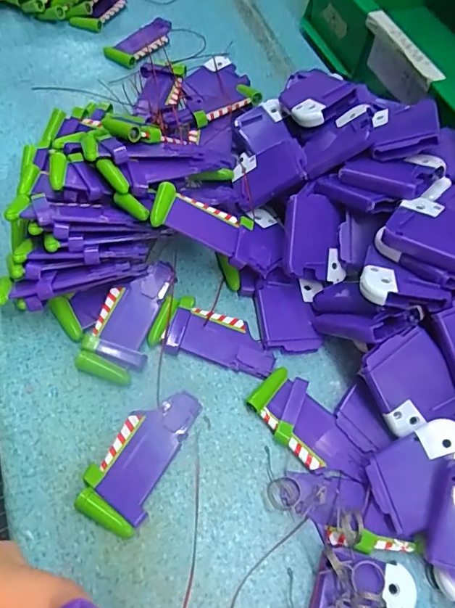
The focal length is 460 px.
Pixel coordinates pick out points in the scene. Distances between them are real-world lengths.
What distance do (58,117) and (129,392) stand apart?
0.849 ft

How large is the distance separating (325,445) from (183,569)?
0.366 feet

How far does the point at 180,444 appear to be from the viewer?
11.56 inches

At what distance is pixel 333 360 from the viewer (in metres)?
0.333

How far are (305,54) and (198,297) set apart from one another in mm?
339

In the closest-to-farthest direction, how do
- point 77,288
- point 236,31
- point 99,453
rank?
1. point 99,453
2. point 77,288
3. point 236,31

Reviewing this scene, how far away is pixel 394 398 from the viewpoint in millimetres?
283

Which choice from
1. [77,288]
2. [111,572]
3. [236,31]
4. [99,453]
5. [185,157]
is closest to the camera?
[111,572]

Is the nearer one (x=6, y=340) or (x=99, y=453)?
(x=99, y=453)

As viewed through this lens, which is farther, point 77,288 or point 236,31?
point 236,31

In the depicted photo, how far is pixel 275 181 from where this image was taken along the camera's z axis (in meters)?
0.347

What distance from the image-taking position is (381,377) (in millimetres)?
282

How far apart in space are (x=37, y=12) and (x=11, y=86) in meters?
0.108

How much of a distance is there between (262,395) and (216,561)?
0.331 ft

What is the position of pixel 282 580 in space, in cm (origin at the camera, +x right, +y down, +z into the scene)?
(3.1, 15.8, 26.4)

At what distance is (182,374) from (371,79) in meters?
0.349

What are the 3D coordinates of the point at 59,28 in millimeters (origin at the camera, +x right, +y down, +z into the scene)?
(-184, -302, 506)

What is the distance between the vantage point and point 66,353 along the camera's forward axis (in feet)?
1.056

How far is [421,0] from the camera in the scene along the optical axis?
54.9 centimetres

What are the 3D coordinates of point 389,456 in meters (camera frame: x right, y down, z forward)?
(0.096, 0.091, 0.274)

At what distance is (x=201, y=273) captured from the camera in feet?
1.182

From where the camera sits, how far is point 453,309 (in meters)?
0.277

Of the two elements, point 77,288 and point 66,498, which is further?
point 77,288
